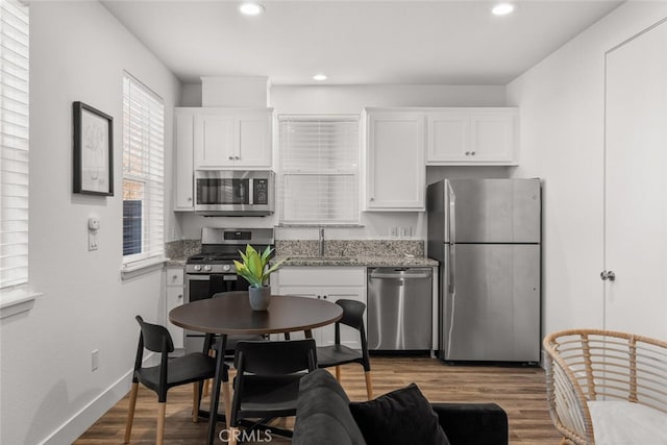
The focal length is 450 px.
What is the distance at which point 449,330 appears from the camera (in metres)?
4.01

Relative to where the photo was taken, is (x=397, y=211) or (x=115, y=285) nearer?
(x=115, y=285)

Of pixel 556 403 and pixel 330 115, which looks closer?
pixel 556 403

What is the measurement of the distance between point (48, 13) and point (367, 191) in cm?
289

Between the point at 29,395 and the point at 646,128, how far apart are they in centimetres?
369

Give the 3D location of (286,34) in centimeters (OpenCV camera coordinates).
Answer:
(-36, -143, 341)

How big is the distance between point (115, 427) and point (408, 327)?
251cm

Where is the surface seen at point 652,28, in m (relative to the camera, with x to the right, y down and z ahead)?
(1.89, -1.14, 2.64)

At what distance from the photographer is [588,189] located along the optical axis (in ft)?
10.7

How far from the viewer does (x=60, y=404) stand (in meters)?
2.49

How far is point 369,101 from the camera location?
4.75m

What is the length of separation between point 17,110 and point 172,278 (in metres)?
2.20

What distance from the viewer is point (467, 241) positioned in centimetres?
396

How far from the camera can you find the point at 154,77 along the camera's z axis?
3.92 meters

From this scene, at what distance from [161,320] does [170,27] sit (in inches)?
96.7

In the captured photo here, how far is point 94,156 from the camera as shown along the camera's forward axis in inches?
112

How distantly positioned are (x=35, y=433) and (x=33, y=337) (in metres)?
0.49

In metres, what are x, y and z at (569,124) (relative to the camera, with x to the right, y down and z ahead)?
(1.86, -0.77, 3.53)

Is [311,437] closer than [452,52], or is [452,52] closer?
[311,437]

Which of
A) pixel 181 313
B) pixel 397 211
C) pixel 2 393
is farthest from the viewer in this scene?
pixel 397 211

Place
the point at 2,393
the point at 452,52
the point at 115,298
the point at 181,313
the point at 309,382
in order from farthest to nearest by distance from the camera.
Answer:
the point at 452,52, the point at 115,298, the point at 181,313, the point at 2,393, the point at 309,382

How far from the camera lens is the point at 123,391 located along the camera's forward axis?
3.29 metres

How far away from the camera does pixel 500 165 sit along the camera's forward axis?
4492 millimetres
